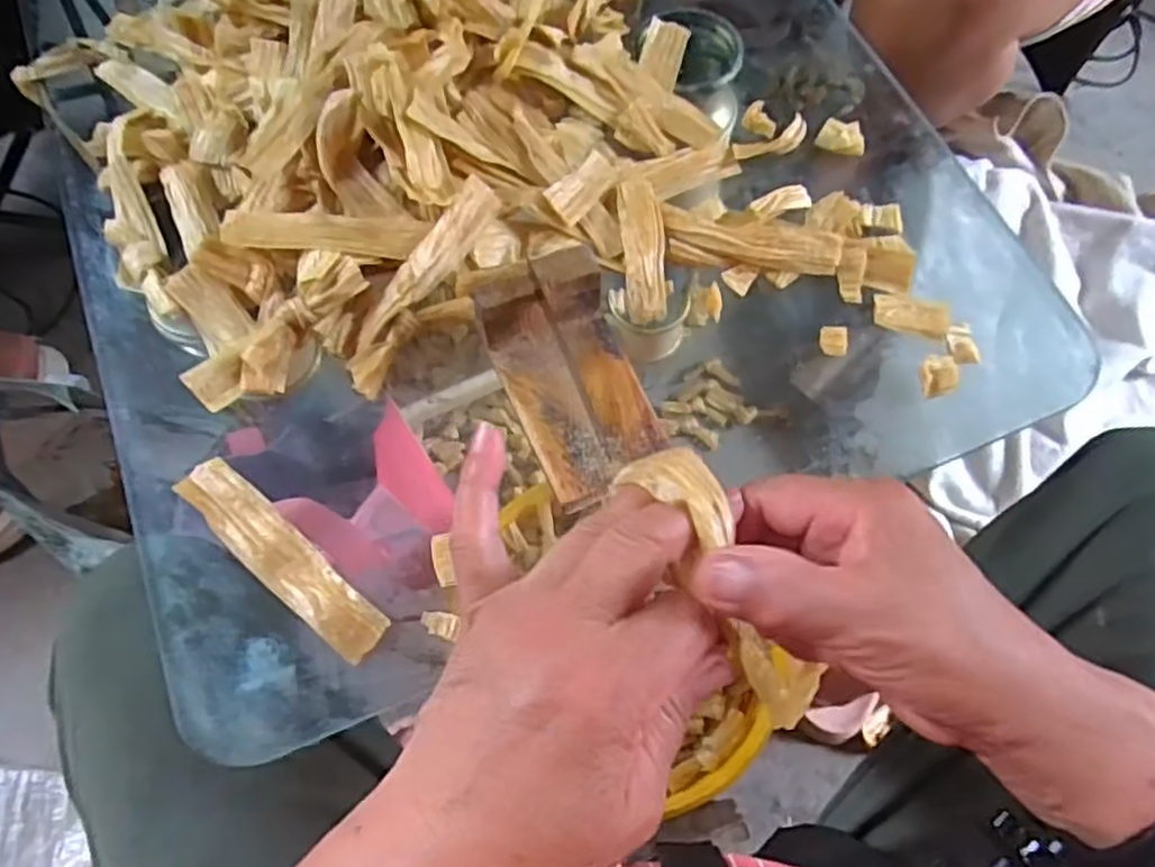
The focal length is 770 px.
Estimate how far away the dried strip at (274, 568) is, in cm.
36.7
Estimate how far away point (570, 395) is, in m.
0.347
